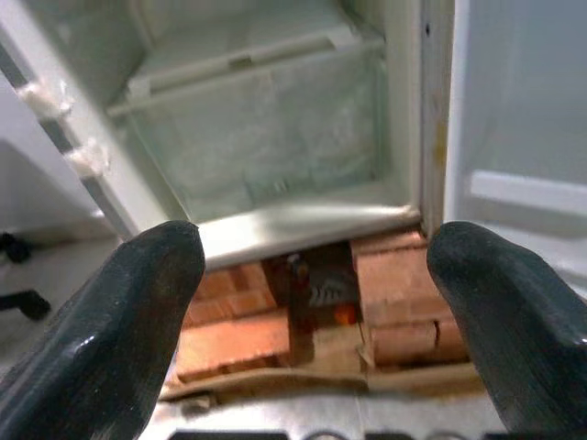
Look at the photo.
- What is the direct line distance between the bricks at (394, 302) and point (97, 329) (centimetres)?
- 50.1 centimetres
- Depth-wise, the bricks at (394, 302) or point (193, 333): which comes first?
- The bricks at (394, 302)
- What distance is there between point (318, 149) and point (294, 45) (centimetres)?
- 16.2 centimetres
